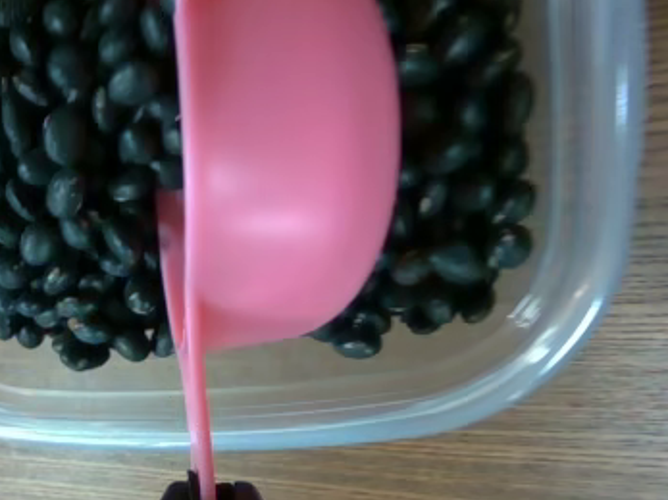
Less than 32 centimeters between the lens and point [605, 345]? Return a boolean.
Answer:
True
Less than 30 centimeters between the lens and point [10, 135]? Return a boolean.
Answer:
True
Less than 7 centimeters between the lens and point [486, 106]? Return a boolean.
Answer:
False
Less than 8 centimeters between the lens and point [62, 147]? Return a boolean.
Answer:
False
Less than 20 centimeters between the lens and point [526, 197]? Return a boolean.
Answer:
True
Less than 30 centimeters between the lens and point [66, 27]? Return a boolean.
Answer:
True
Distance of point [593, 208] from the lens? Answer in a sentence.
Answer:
Relative to the camera, point [593, 208] sits at a depth of 10.5 centimeters.
